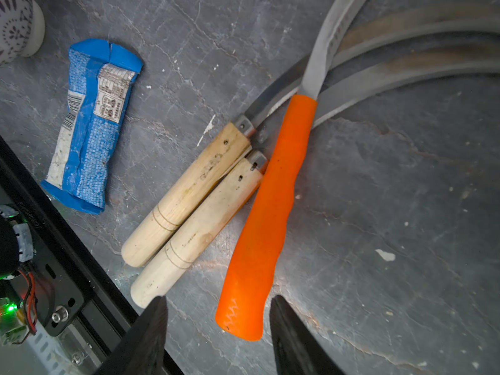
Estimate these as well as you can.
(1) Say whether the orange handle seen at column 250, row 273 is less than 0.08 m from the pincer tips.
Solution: Yes.
